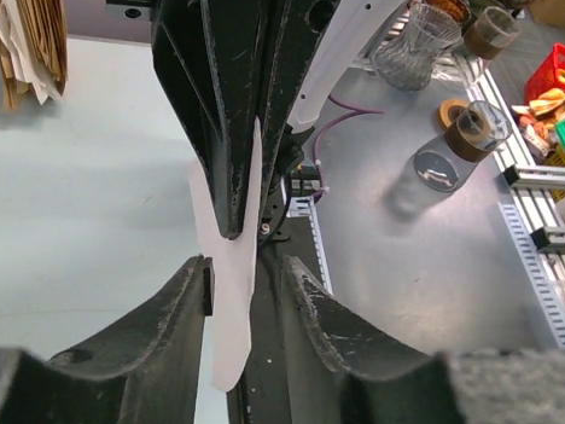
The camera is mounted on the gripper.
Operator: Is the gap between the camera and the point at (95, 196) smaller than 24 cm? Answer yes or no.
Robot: no
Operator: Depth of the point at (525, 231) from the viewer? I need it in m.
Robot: 0.793 m
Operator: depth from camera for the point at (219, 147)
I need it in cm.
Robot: 16.4 cm
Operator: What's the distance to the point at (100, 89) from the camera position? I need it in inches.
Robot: 26.2 in
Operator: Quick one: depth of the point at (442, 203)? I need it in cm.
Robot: 76.5 cm
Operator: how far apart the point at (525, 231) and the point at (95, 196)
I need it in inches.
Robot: 26.3 in
